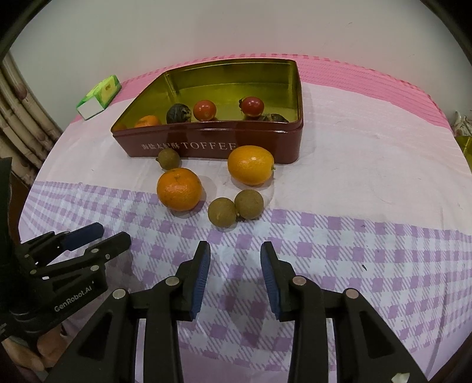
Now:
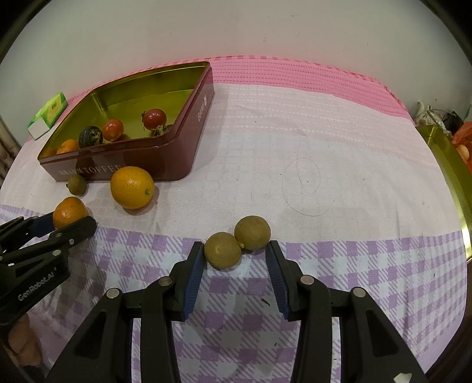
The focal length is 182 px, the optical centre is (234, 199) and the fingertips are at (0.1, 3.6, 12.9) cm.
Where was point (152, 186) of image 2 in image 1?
[272, 165]
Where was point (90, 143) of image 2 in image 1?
[182, 120]
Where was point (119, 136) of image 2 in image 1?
[212, 117]
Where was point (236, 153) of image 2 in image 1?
[330, 146]
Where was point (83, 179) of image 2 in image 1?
[177, 154]
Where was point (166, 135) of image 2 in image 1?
[293, 123]
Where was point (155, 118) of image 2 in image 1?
[254, 105]
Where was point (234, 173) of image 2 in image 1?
[333, 163]
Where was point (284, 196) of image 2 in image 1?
[370, 185]
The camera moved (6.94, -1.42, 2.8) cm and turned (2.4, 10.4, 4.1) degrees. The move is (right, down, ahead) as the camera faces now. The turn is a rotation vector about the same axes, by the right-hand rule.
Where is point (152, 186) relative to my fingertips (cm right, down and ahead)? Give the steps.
Match in image 1: (272, 165)
Lens distortion: too large to triangulate
Depth by eye ≈ 13.5 cm
Right of the camera ≈ -6.6 cm
Down from the camera ≈ -1.1 cm
Offset = (right, down, depth) − fingertips = (-6.6, -1.1, 13.5) − (0.1, 3.6, 12.9) = (-6.7, -4.7, 0.6) cm
Between the fingers? no
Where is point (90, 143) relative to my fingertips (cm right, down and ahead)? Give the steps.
Match in image 1: (182, 120)
Lens distortion: too large to triangulate
Depth by eye ≈ 16.5 cm
Right of the camera ≈ -17.7 cm
Down from the camera ≈ -7.0 cm
Offset = (right, down, depth) − fingertips = (-17.7, -7.0, 16.5) − (0.1, 3.6, 12.9) = (-17.8, -10.6, 3.6) cm
Between the fingers? no
